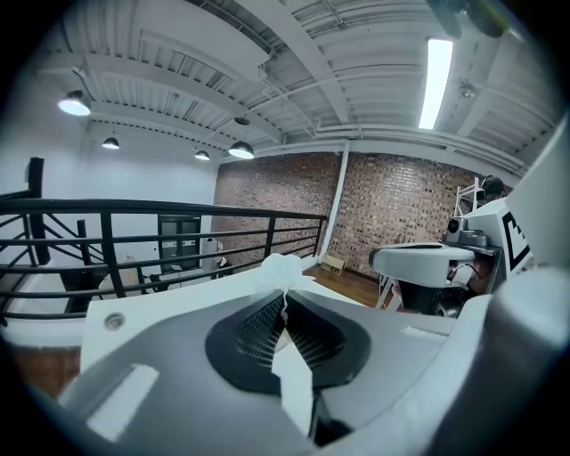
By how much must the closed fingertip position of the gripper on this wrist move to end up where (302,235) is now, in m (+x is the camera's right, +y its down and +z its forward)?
(0.390, 0.144, 3.093)

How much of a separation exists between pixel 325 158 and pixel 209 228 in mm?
6242

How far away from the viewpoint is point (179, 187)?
463.0 centimetres

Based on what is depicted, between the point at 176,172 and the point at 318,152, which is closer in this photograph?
the point at 318,152

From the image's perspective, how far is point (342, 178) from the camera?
247.1cm

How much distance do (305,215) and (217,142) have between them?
13.593ft

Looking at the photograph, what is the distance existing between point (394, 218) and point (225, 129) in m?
4.952

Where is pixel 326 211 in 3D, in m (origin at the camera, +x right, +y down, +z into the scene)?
(0.877, -0.341, 2.837)

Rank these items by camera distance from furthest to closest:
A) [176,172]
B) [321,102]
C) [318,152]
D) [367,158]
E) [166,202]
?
[176,172], [318,152], [367,158], [321,102], [166,202]

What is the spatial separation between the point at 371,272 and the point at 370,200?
1374 mm

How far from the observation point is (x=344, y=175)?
2.461 meters

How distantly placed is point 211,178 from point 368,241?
6.576 meters

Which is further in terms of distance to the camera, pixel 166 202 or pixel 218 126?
pixel 218 126

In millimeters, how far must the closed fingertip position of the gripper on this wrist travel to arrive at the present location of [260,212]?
1249

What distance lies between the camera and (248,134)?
144.96 inches

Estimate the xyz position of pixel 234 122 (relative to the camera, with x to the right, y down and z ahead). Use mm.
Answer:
(-1386, -2859, 3018)

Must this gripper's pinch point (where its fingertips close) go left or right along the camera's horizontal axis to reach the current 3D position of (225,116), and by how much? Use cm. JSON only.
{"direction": "left", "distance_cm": 153.1}

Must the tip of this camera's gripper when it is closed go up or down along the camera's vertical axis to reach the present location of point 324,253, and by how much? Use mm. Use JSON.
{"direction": "down", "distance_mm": 486}

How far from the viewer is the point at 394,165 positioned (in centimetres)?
196.1

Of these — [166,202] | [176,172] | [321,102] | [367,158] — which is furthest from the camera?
[176,172]

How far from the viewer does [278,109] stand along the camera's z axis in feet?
7.773

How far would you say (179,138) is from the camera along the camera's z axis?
3943 millimetres

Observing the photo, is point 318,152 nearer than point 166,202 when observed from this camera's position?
No

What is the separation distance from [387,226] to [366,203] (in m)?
0.583

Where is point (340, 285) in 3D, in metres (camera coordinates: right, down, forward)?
(0.887, 0.941, 2.003)

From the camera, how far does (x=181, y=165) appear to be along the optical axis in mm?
4399

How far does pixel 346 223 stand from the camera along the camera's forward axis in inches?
101.46
